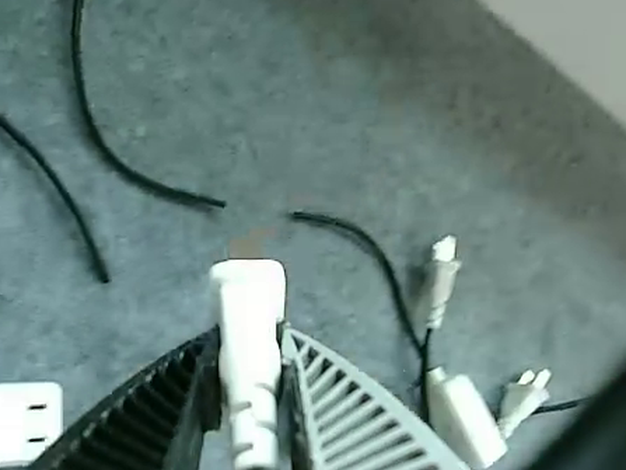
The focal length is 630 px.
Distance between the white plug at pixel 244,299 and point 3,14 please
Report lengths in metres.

About 0.21 m

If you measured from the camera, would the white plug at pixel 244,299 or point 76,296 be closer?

The white plug at pixel 244,299

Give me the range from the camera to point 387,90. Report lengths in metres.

About 0.39 m

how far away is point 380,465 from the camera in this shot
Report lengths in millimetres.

About 92 mm

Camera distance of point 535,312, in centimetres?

About 43 cm

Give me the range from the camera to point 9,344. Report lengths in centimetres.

About 24 cm

